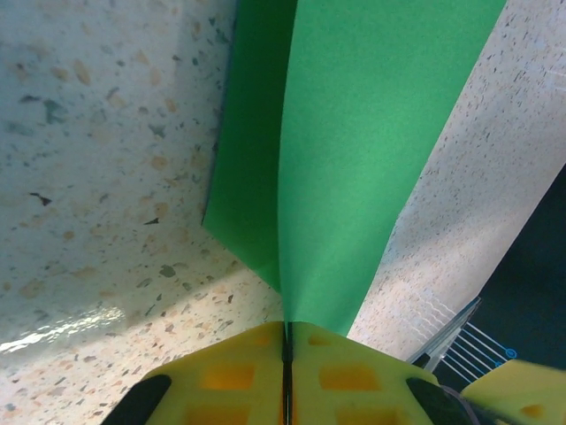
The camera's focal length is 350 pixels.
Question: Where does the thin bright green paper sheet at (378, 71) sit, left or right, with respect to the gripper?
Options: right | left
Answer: right

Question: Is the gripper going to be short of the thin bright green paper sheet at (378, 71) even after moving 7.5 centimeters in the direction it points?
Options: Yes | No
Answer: No

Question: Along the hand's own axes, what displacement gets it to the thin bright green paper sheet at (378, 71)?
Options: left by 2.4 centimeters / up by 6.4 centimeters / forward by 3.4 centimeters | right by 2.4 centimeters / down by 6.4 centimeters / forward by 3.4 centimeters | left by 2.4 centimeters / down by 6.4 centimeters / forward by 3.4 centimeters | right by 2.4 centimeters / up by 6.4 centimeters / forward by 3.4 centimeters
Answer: right by 2.4 centimeters / up by 6.4 centimeters / forward by 3.4 centimeters

